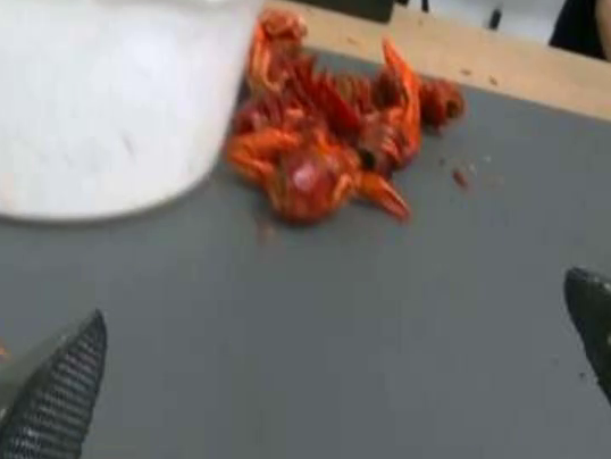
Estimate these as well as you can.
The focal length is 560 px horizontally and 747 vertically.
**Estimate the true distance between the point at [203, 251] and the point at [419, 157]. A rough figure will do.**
8 in

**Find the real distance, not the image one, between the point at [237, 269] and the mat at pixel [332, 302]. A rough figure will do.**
2 in

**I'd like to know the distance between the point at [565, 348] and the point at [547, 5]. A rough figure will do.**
127 in

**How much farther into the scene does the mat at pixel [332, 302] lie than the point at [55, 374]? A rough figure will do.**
6 in

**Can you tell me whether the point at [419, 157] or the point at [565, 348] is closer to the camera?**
The point at [565, 348]

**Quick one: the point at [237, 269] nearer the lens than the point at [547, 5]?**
Yes

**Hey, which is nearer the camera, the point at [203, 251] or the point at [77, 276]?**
The point at [77, 276]

